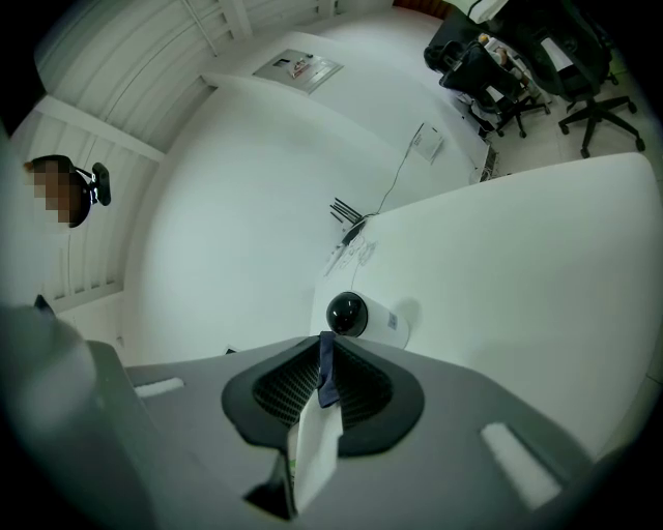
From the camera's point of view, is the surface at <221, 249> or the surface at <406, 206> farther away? surface at <221, 249>
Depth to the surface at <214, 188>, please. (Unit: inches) 40.1
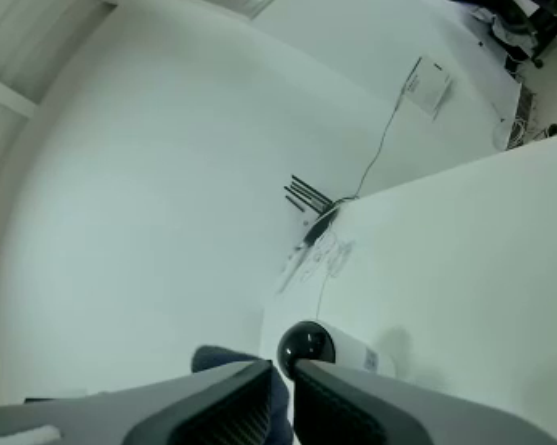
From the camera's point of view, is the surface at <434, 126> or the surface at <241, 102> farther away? surface at <241, 102>
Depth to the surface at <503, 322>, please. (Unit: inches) 5.2
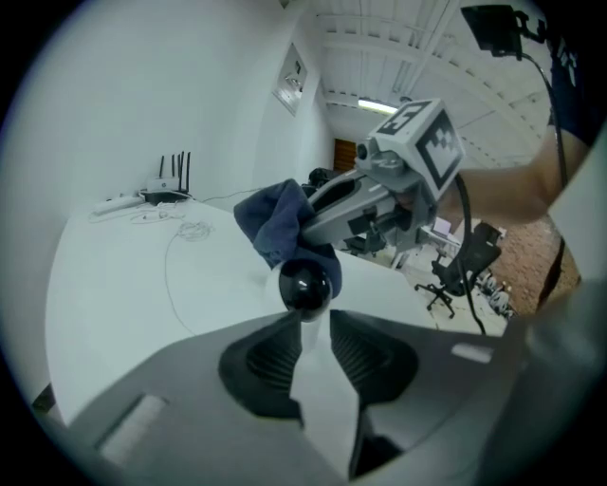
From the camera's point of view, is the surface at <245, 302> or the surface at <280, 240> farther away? surface at <245, 302>
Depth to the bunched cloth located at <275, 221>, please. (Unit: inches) 4.2
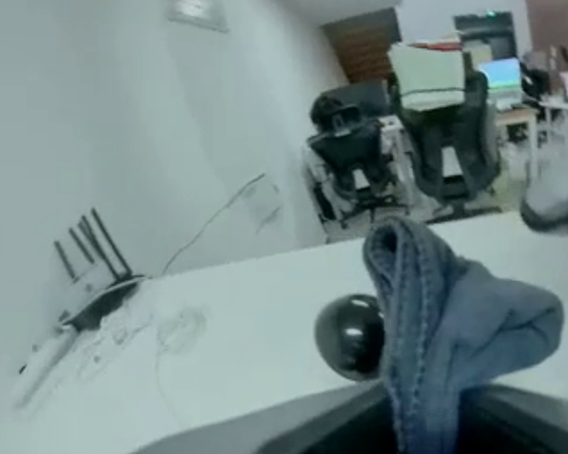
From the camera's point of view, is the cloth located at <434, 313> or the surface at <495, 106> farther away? surface at <495, 106>
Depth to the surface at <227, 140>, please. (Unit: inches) 52.3
